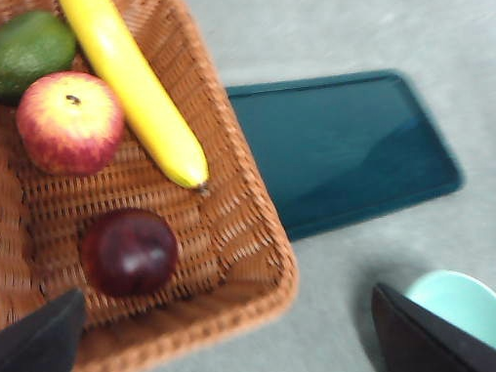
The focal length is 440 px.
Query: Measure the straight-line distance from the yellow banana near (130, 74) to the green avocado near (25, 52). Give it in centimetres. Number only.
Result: 7.3
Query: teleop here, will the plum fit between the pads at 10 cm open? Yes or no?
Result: yes
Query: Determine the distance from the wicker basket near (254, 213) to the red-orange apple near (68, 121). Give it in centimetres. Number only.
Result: 14.3
